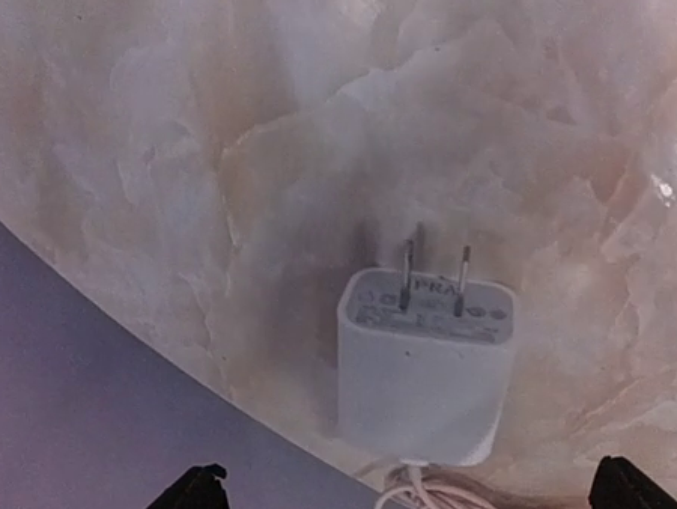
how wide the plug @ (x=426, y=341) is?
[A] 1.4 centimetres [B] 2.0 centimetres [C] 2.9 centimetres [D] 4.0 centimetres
[D]
